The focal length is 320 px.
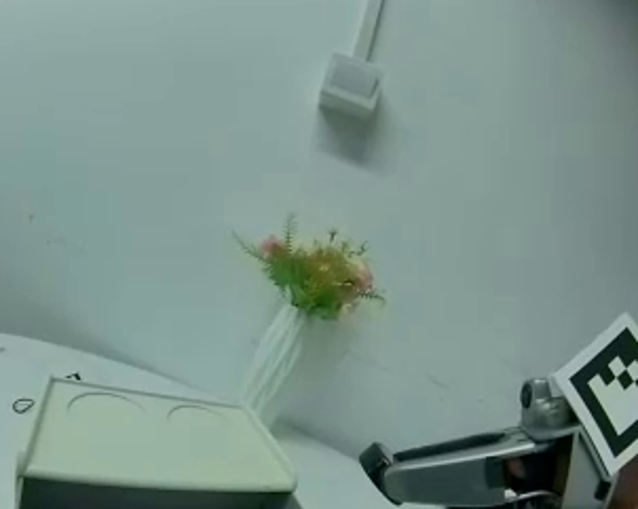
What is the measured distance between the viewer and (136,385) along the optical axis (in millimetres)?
425

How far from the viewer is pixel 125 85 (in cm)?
52.7

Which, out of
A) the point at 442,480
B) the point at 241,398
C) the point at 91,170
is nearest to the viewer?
the point at 442,480

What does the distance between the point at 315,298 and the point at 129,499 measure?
33.0 centimetres

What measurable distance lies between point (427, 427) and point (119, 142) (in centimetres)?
77.5

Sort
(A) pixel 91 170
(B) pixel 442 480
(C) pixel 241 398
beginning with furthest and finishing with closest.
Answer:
(A) pixel 91 170, (C) pixel 241 398, (B) pixel 442 480

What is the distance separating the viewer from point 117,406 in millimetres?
241

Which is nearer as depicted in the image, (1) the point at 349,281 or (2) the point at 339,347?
(1) the point at 349,281

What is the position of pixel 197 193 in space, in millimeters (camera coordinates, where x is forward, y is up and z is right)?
(534, 112, -197)

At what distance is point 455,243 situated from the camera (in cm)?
59.2

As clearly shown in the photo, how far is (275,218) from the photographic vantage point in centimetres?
54.9

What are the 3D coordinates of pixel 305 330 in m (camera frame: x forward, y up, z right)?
(0.446, -0.104, -0.016)

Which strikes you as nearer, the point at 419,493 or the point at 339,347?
the point at 419,493

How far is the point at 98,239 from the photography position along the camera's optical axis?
50.2 centimetres

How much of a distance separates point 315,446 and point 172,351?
312 millimetres

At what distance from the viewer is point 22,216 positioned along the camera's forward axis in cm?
48.0

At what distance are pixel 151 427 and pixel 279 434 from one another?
0.303 metres

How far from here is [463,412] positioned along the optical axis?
1.911ft

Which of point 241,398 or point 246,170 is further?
point 246,170

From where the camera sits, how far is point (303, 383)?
0.541 metres

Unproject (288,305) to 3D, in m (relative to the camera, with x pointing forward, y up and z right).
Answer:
(0.456, -0.070, -0.041)

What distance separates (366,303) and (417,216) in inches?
6.62

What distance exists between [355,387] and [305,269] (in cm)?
25.5
